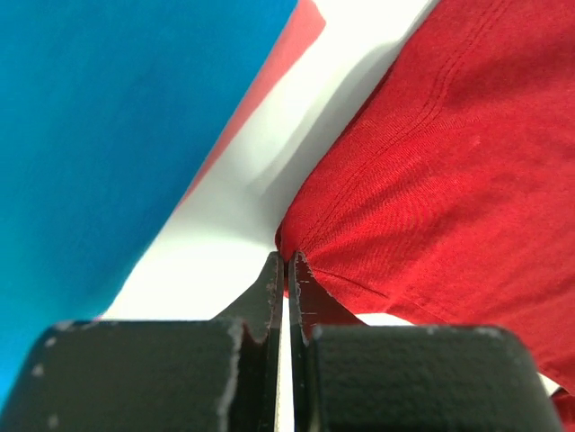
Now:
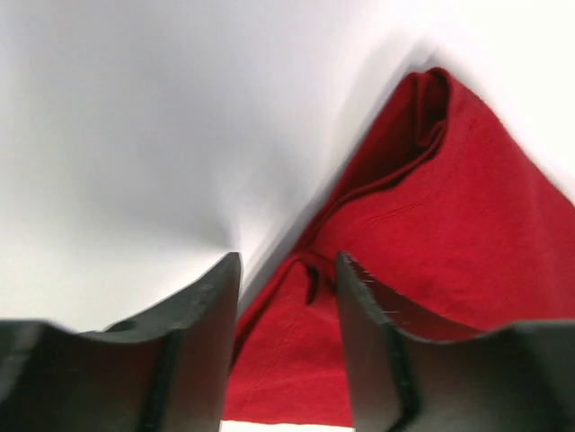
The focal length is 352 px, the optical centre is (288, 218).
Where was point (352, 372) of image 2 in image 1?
on the gripper
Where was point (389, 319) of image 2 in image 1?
on the gripper
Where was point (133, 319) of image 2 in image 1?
on the gripper
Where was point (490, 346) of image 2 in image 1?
on the gripper
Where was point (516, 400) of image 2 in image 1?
on the gripper
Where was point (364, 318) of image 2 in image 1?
on the gripper
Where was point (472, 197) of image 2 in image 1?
out of view
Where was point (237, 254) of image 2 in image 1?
moved
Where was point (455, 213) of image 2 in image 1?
out of view
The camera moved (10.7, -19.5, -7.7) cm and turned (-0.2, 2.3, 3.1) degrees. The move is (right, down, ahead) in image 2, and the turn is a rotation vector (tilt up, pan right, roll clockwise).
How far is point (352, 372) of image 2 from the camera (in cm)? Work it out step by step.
In image 1: it moves with the camera, so can't triangulate
Depth ≈ 11.0 cm
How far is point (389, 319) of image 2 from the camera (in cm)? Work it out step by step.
In image 1: it moves with the camera, so can't triangulate
Depth ≈ 7.8 cm
